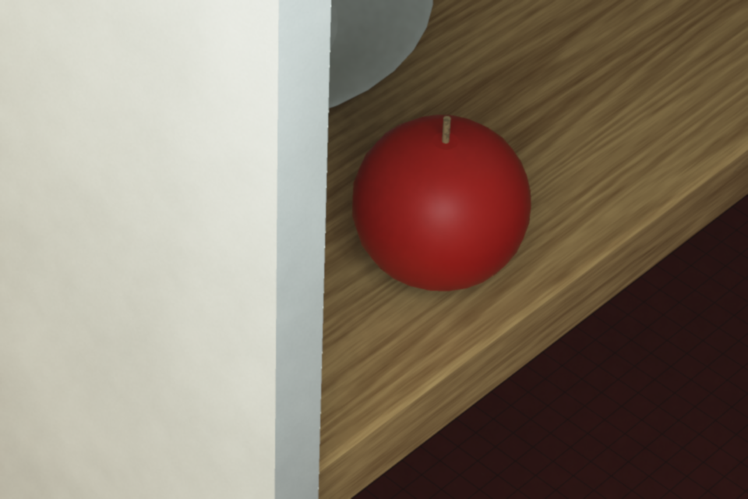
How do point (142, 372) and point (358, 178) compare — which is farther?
point (358, 178)

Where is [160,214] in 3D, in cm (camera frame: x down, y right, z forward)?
(-1.0, -6.5, 76.7)

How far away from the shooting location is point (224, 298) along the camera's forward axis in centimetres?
76.4

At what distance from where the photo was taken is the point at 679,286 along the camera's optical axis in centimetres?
208.5

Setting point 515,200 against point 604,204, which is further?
point 604,204

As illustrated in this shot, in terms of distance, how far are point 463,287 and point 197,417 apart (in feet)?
0.390

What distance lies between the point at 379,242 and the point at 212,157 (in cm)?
15.4

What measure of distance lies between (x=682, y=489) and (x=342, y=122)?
1019 mm

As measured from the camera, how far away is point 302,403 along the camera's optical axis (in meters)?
0.787

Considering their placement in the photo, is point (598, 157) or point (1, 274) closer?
point (1, 274)

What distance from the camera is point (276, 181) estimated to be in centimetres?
71.1

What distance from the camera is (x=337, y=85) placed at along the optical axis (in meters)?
0.956

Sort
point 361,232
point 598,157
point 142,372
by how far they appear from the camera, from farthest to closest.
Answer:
point 598,157, point 361,232, point 142,372

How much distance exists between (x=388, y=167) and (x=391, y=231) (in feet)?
0.072

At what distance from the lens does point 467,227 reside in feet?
2.828

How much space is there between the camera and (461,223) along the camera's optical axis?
0.861 meters

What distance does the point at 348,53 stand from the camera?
3.218 feet

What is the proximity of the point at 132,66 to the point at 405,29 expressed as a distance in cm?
25.7

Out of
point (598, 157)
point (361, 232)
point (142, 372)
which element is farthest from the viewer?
point (598, 157)

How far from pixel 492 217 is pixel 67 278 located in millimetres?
146

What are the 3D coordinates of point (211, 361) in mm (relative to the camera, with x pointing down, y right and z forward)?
(35, -50, 789)

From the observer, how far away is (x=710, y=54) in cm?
100.1

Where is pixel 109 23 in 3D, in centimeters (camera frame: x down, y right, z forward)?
(-6.5, -7.6, 73.3)
